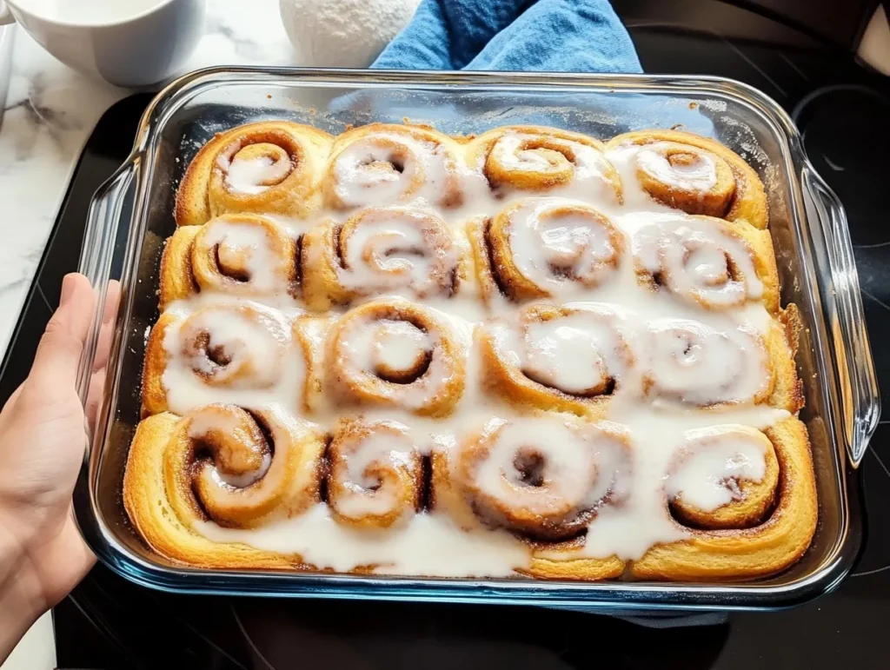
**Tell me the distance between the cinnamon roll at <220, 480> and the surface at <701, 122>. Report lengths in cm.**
It's about 31.9 centimetres.

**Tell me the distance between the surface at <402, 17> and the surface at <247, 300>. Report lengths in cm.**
It's about 21.3 centimetres.

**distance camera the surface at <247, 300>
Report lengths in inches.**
About 23.5 inches from the camera.

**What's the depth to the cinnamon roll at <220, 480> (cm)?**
About 55.7 centimetres from the camera.

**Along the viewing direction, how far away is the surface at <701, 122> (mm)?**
Approximately 673 millimetres.

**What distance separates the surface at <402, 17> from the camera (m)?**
About 0.714 metres from the camera.

